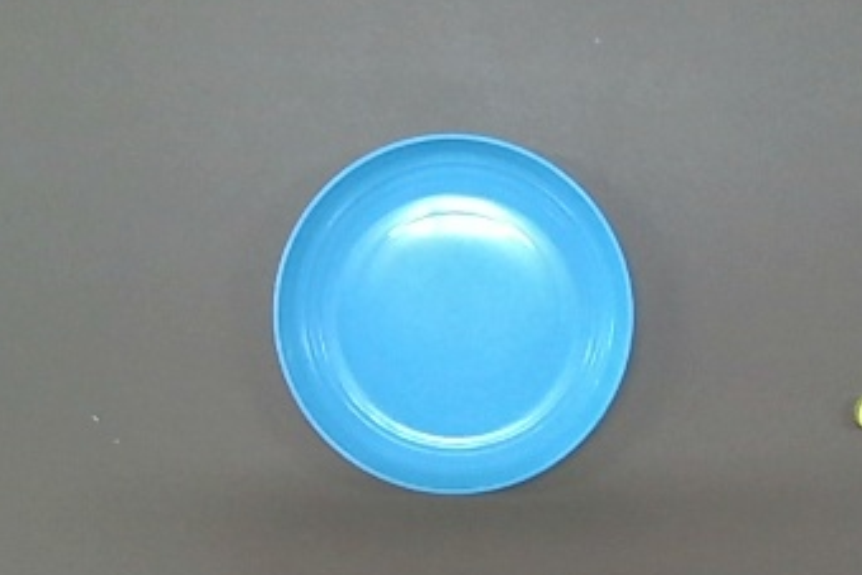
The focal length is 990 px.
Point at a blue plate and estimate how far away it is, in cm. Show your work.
Location: (452, 282)
Edge pixels: (275, 314), (632, 314)
Size in the image = 632 - 275 = 357 px
Physical size ≈ 19.6 cm
Distance from the camera = focal length · physical size / size in the image = 990 · 19.6 / 357 = 54.4 cm
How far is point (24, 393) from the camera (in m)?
0.572
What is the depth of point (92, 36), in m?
0.549
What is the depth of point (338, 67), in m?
0.549
